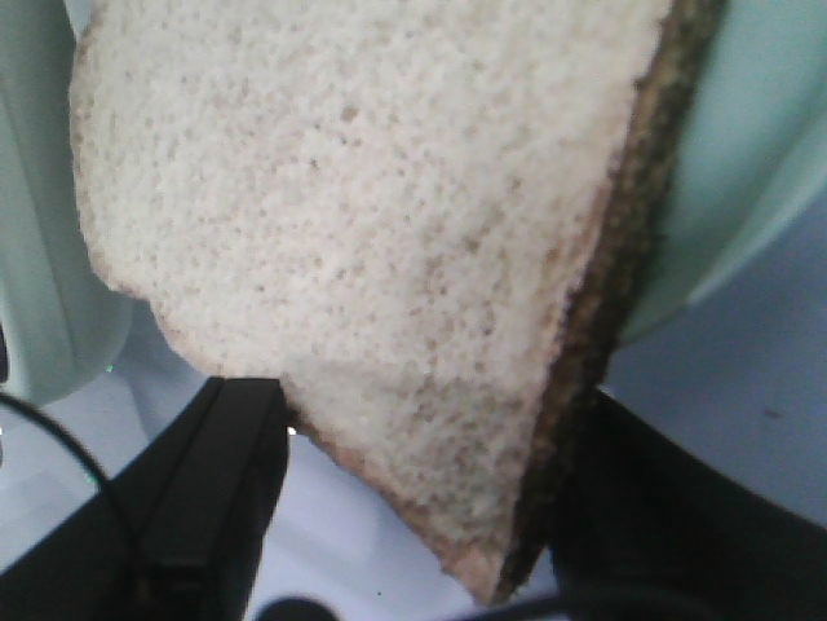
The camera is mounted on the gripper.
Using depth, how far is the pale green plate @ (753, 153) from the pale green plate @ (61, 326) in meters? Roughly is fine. 0.17 m
